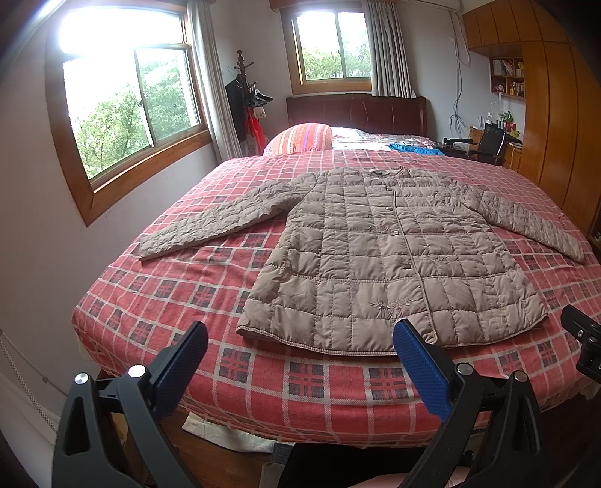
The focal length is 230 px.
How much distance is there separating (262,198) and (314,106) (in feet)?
8.47

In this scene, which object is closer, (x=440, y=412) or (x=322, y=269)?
(x=440, y=412)

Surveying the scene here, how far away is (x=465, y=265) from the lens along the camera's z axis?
0.32 metres

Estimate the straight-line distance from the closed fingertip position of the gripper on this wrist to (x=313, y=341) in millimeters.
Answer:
159

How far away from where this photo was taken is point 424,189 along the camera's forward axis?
539mm

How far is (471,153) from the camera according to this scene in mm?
1840

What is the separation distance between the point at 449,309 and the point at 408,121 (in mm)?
2940

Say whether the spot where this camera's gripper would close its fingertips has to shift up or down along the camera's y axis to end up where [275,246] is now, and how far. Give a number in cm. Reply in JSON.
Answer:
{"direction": "up", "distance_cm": 5.2}

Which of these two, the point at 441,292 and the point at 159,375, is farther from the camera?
the point at 441,292

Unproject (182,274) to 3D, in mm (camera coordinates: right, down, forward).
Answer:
(-230, 37, 411)

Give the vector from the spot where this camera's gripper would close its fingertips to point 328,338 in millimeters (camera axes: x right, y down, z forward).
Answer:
(36, 69, 141)

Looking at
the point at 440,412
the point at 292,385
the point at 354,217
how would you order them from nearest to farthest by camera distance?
the point at 440,412 < the point at 292,385 < the point at 354,217

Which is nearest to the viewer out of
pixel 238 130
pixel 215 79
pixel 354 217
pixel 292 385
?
pixel 292 385

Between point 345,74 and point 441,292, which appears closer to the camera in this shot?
point 441,292

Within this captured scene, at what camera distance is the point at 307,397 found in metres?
0.23

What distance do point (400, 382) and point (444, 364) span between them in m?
0.19

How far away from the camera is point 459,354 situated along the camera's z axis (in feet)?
0.73

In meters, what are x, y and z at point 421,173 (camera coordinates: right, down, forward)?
(0.376, -0.253, 0.610)

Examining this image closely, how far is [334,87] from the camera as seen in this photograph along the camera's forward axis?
234.8cm

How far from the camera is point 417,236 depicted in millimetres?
389

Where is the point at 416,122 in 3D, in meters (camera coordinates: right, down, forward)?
(1.475, -1.675, 2.296)

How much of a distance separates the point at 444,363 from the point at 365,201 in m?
0.49

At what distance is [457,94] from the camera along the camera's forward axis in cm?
193.9

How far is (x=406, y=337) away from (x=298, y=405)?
18.7 cm

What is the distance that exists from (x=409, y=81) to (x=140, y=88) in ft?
9.24

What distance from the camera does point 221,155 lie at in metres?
1.97

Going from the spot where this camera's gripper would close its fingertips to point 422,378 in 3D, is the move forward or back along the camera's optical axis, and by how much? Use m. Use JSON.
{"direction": "back", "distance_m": 0.053}
